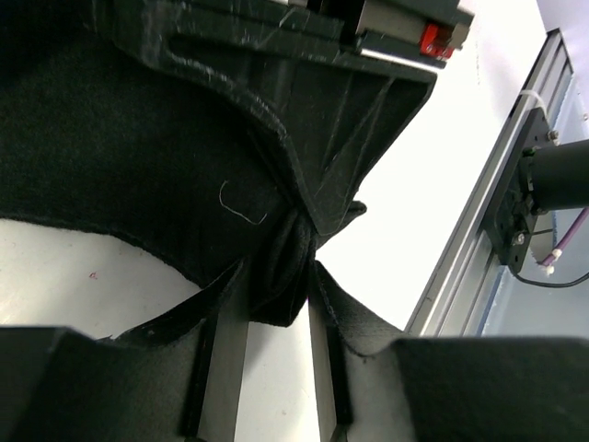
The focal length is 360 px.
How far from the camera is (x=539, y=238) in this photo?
392 millimetres

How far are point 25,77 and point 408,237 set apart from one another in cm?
21.6

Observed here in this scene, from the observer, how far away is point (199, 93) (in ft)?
0.46

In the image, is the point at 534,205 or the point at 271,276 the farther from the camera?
the point at 534,205

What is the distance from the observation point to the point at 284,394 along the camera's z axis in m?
0.17

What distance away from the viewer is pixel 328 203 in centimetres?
14.9

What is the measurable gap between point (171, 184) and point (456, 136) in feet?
0.82

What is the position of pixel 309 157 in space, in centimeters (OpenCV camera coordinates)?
(0.6, -2.3, 12.6)

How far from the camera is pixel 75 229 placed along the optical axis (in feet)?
0.40

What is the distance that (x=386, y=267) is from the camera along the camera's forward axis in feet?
0.74

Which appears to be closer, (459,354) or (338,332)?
(459,354)

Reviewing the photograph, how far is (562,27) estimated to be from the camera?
1.627 feet

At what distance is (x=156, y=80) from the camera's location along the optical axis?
0.13 meters

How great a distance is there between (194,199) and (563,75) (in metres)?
0.59

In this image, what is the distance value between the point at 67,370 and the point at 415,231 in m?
0.24

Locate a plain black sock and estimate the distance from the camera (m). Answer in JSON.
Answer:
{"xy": [139, 166], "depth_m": 0.130}

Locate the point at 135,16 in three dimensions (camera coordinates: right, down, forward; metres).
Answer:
(-0.030, -0.039, 0.067)

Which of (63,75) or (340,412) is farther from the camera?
(63,75)
